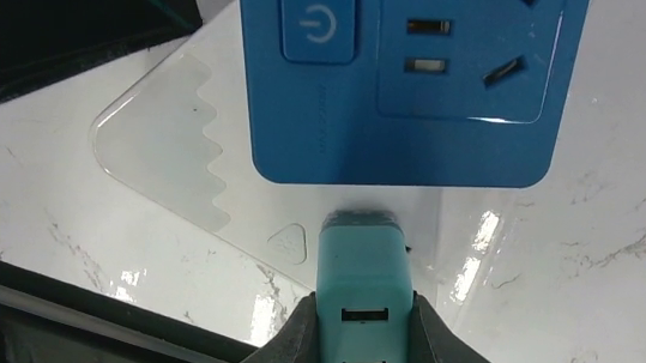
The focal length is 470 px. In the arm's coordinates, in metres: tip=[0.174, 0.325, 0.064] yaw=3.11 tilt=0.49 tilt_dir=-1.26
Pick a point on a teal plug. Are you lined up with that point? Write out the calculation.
Teal plug: at (363, 276)
Spot straight below the gripper: (367, 306)
Gap right in the image ≈ 0.002 m
Gap up in the image ≈ 0.020 m
Image right, in the arm's axes = (cos(yaw), sin(yaw)) = (cos(3.11), sin(3.11)) = (-1.000, 0.032)
Image up, in the arm's axes = (-sin(yaw), cos(yaw)) = (-0.032, -1.000)
Move = gap right · image right + gap up · image up = 0.002 · (-1.000, 0.032) + 0.020 · (-0.032, -1.000) = (-0.003, -0.020) m
Target = tip + move = (0.174, 0.325) + (-0.003, -0.020) = (0.171, 0.305) m
Length of the move = √((-0.003)² + (-0.020)²) = 0.02022 m
Lined up (within 0.02 m)? 0.02022 ≥ 0.02, so no
